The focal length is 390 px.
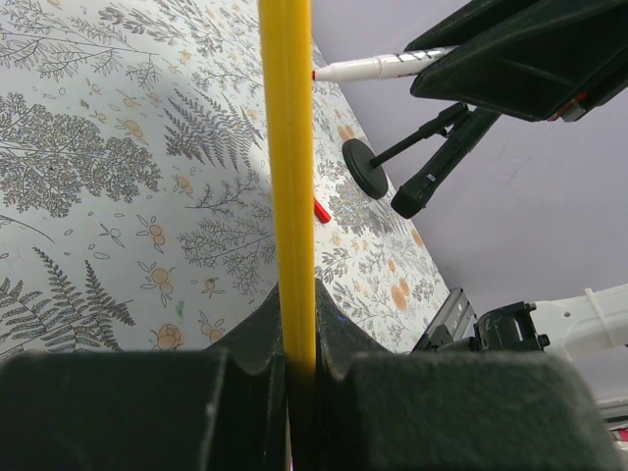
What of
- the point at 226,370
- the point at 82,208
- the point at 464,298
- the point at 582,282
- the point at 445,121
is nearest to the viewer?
the point at 226,370

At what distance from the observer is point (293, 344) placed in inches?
3.13

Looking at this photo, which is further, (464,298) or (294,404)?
(464,298)

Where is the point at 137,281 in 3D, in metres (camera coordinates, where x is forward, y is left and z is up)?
(0.255, 0.112, -0.028)

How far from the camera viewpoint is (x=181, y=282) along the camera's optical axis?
0.28 m

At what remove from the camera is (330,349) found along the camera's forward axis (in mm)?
79

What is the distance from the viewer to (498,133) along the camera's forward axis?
0.70 meters

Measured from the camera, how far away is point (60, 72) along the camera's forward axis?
28.1 centimetres

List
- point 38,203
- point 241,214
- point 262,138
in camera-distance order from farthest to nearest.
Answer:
1. point 262,138
2. point 241,214
3. point 38,203

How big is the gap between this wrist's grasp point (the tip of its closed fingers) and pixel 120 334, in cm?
14.3

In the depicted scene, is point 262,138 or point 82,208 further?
point 262,138

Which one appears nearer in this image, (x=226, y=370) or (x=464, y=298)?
(x=226, y=370)

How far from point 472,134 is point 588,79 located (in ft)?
1.26

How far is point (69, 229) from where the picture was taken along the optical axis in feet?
0.77

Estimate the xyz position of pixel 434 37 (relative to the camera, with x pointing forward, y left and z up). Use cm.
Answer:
(16.9, -5.7, 8.9)

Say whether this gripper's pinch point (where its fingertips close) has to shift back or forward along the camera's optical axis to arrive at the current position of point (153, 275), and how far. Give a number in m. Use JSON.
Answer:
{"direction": "forward", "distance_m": 0.117}

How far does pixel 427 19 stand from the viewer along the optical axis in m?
0.73

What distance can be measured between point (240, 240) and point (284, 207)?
0.30 meters

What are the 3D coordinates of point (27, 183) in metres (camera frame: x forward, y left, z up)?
(0.228, 0.167, 0.034)

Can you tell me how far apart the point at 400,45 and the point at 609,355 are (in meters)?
0.69

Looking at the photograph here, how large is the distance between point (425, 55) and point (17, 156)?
0.24 metres

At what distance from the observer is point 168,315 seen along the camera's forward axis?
0.858 feet

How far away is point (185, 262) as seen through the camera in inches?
11.53

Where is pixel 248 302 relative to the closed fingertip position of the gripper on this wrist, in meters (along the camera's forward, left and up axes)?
(0.175, 0.047, -0.035)

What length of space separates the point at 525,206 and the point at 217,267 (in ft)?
2.03

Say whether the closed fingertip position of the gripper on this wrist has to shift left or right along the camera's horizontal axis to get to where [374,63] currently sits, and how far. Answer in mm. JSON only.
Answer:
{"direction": "right", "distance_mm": 29}

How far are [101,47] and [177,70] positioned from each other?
0.266 ft
